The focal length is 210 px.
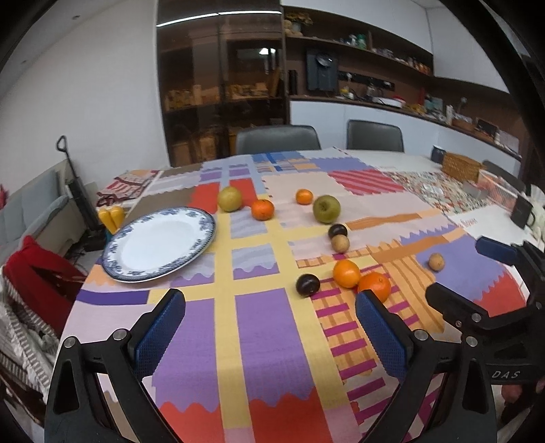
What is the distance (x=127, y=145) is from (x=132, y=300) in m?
1.724

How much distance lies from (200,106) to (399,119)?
4.908 feet

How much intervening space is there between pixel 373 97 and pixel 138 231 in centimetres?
177.9

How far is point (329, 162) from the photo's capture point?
672 mm

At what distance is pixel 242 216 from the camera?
390 mm

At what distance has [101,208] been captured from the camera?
1051mm

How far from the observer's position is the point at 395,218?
36.4 centimetres

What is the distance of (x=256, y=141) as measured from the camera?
0.807m

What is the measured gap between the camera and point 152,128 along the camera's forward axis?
1348mm

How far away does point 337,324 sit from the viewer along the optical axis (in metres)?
0.200

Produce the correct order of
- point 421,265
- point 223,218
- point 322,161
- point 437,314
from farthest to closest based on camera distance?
1. point 322,161
2. point 223,218
3. point 421,265
4. point 437,314

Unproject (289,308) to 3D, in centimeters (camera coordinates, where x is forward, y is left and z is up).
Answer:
(22.2, -2.1, -8.5)

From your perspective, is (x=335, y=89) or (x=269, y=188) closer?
(x=269, y=188)

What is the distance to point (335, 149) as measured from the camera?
0.828 m

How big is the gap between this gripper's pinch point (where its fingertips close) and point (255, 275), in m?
0.139

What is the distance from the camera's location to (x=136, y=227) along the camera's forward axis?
14.29 inches

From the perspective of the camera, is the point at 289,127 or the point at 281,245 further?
the point at 289,127

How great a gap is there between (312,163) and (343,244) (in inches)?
17.74

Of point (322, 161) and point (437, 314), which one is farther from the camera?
point (322, 161)

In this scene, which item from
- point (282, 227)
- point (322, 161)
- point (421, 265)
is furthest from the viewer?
point (322, 161)

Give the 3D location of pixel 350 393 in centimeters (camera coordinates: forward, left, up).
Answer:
(13.5, -7.1, -14.4)

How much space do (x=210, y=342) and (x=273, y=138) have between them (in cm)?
81.0

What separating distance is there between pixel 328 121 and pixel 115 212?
1.474 m

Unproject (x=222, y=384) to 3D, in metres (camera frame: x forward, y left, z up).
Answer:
(0.151, 0.043, -0.139)

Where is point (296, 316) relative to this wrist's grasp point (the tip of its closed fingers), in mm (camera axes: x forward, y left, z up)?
(83, -29, -57)

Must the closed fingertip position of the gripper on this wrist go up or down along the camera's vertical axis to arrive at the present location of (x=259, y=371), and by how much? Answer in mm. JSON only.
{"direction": "down", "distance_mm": 94}

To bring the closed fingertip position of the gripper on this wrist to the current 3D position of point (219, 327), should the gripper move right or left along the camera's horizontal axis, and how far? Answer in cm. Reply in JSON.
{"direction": "left", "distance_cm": 5.4}
